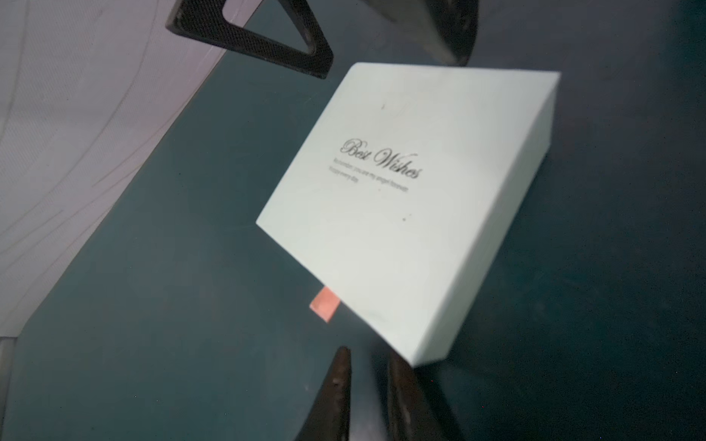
From the lens, the drawer-style jewelry box at (406, 199) is about 9.2 cm away.
Measured from the camera, the side wall at (72, 132) is 32.0 cm away.
The distance from the drawer-style jewelry box at (406, 199) to the side wall at (72, 132) is 44.1 cm.
In camera coordinates, the spot at pixel (491, 84) has a depth of 9.2 cm.
